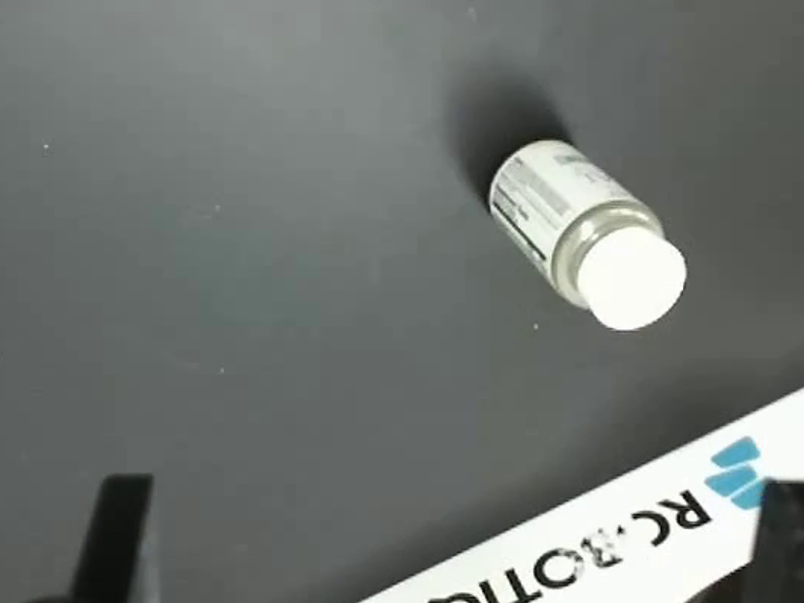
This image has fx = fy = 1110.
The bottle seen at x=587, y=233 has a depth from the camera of 46.0 cm.
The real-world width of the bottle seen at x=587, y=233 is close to 4.8 cm.
